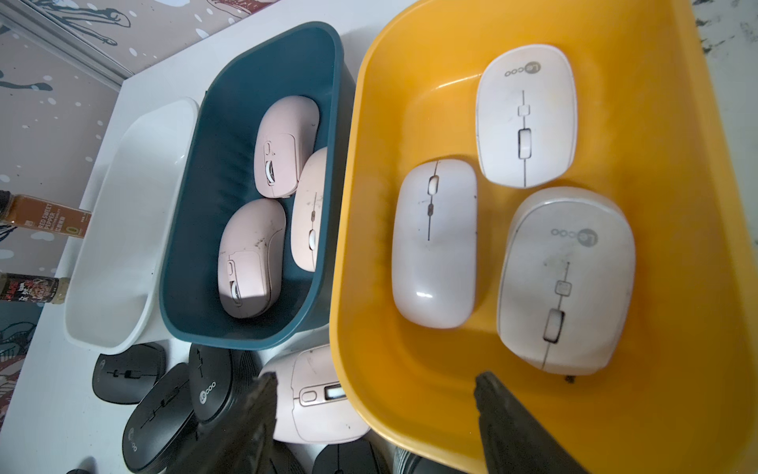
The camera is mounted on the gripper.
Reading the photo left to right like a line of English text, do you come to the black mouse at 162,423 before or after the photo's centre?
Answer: before
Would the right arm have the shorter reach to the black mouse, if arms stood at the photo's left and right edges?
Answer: no
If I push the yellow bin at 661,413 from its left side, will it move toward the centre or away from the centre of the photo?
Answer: away from the centre
